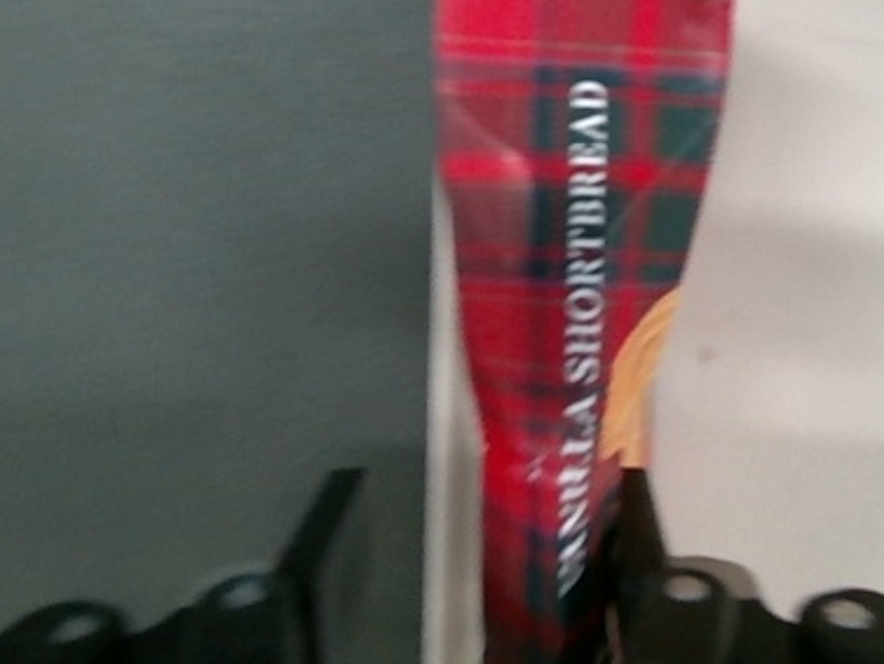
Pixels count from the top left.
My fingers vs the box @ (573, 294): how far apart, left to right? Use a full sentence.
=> Laterally, the box lies away from the gripper tips by 1.6 centimetres to the right.
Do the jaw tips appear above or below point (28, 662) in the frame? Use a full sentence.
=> The jaw tips appear above point (28, 662) in the frame.
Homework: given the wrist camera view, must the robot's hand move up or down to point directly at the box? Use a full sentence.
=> To point straight at the box, the robot's hand shifts in its camera picture up.
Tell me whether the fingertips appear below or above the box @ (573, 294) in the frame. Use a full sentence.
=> In the frame, the fingertips are below the box @ (573, 294).
